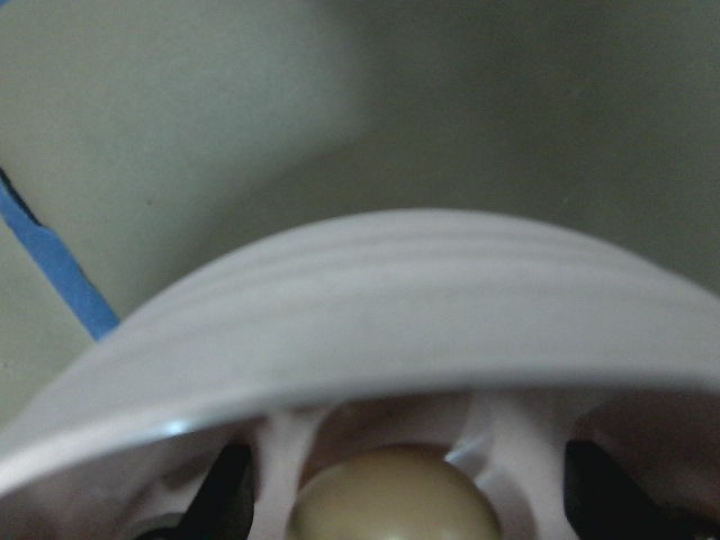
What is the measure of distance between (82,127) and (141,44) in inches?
0.98

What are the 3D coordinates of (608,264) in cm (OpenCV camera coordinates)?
(6.3, -0.2, 13.3)

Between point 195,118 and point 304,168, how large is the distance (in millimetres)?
28

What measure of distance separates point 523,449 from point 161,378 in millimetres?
94

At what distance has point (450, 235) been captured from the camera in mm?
128

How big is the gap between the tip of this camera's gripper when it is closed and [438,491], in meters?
0.034

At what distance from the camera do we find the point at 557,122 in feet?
0.413

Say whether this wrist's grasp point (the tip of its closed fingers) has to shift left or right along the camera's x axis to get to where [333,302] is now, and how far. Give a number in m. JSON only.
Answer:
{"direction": "left", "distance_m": 0.019}

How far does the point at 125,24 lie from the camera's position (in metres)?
0.118

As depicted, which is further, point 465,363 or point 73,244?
point 73,244

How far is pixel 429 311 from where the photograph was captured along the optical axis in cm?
11.3

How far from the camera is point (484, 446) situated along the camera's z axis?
139mm

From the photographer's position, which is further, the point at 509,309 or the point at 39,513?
the point at 39,513

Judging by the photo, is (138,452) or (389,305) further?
(138,452)

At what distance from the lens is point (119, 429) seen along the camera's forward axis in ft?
0.390

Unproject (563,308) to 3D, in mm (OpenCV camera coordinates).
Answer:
(46, 8, 121)

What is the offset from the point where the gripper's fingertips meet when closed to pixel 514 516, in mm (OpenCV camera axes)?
(29, 10, -17)

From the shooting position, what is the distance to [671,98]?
0.124 meters

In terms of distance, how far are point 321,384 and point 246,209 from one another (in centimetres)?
5.1

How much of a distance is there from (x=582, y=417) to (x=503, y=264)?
0.046 metres

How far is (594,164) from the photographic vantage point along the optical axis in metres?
0.129

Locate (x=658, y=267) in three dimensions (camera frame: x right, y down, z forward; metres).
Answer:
(0.079, -0.001, 0.139)

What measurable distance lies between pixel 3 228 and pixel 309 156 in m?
0.082

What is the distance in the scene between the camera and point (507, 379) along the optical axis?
114 mm
